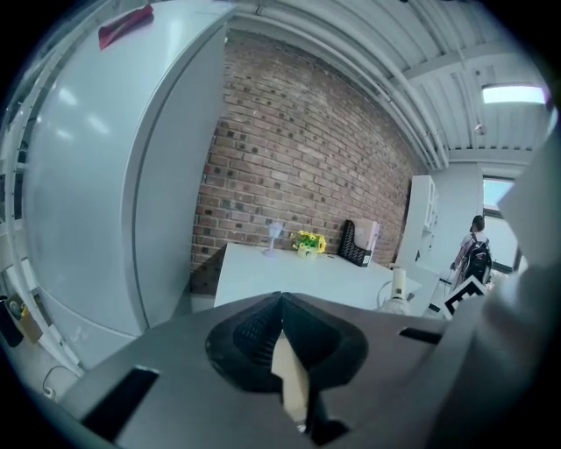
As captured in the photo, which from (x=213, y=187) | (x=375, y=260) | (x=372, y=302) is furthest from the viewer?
(x=375, y=260)

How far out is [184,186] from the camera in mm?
412

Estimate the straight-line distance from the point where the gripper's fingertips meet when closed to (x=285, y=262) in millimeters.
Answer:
604

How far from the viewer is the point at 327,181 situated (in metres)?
0.968

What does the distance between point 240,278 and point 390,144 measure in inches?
81.86

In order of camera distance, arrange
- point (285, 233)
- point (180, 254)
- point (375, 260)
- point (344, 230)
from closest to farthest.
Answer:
point (180, 254) < point (285, 233) < point (344, 230) < point (375, 260)

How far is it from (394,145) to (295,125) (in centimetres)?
146.9

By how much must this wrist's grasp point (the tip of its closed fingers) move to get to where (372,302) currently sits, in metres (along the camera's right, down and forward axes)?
(0.358, 0.255, 0.309)

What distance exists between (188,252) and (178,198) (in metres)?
0.353

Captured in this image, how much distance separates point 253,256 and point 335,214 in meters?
0.738

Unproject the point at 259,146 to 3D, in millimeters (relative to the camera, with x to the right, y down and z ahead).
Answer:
(-138, -500, 764)

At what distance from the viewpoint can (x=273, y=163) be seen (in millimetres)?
814

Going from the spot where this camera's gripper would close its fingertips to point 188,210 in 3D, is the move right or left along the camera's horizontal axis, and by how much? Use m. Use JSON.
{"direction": "left", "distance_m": 0.425}

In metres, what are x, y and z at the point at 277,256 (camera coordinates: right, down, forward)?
(-0.020, 0.189, 0.766)

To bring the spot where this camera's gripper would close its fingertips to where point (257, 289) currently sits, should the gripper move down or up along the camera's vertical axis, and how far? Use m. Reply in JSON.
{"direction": "down", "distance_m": 0.158}

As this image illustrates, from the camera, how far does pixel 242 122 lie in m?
0.703

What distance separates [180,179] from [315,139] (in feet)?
3.035

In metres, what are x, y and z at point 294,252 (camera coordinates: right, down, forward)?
(0.102, 0.199, 0.937)

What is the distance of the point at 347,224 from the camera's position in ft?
3.479

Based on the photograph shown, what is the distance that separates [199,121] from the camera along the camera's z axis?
13.77 inches

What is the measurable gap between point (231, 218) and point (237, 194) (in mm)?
155

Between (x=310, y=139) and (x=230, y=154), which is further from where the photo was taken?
(x=310, y=139)

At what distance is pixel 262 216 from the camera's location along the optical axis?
844 millimetres

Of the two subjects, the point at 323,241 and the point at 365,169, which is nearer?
the point at 323,241

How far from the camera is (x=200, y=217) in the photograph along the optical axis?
71.8 cm

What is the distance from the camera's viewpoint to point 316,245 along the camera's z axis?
0.785 metres

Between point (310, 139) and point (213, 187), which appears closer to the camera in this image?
point (213, 187)
